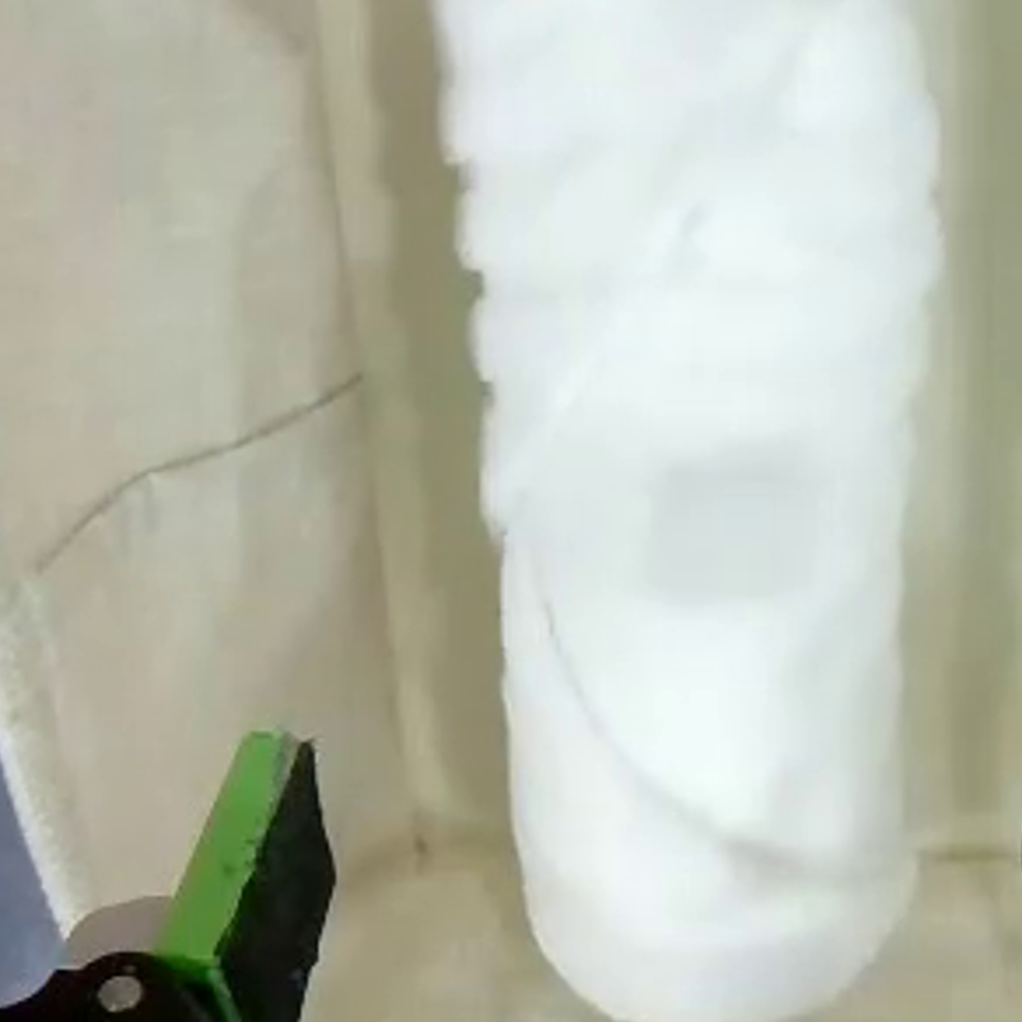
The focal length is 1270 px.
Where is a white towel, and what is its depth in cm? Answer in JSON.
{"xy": [691, 456], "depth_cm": 20.7}
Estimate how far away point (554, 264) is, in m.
0.198
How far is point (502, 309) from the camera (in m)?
0.209
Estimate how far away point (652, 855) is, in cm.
22.7
